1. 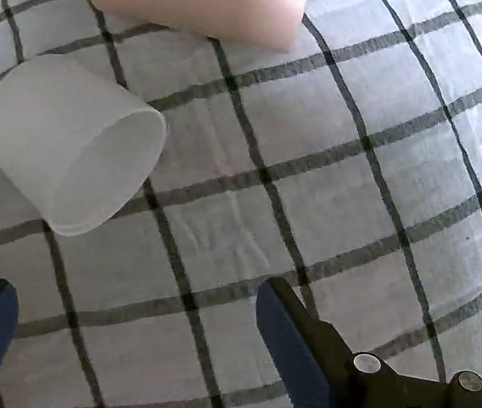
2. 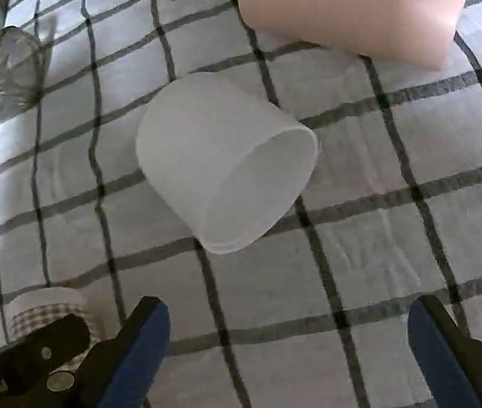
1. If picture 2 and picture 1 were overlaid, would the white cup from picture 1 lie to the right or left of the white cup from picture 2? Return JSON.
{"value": "left"}
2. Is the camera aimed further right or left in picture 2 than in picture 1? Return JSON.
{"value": "left"}
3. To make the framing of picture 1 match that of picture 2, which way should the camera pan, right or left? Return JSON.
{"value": "left"}
